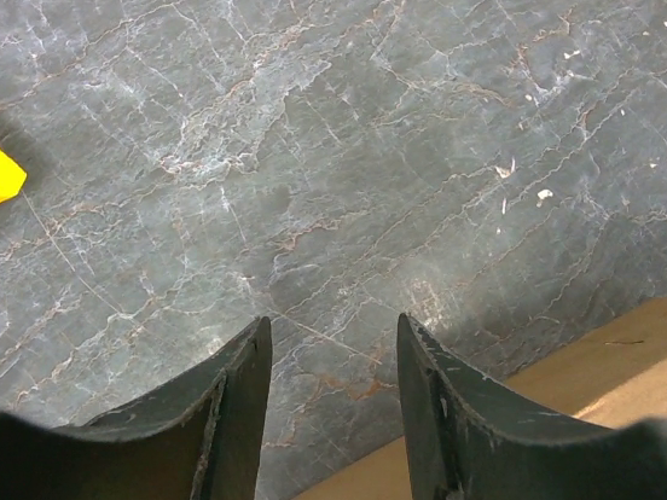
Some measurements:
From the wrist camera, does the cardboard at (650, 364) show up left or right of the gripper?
right
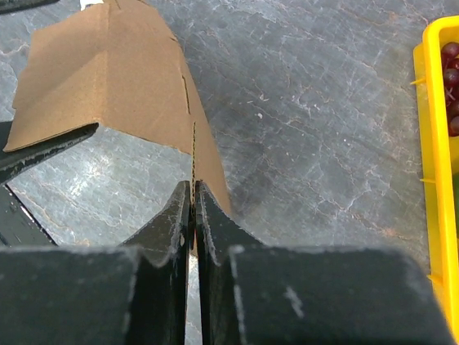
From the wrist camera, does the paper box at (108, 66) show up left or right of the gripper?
left
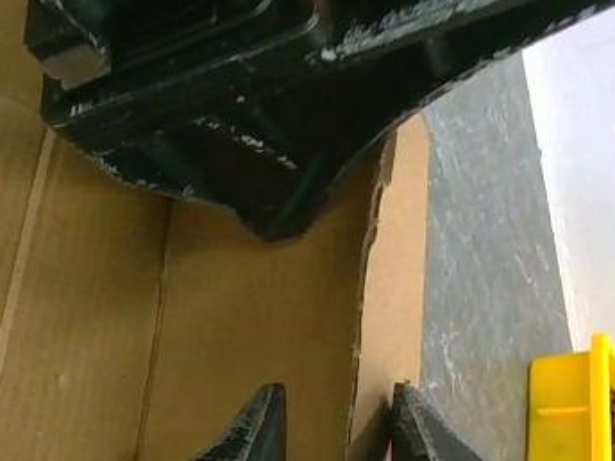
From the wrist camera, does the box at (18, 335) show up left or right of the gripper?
left
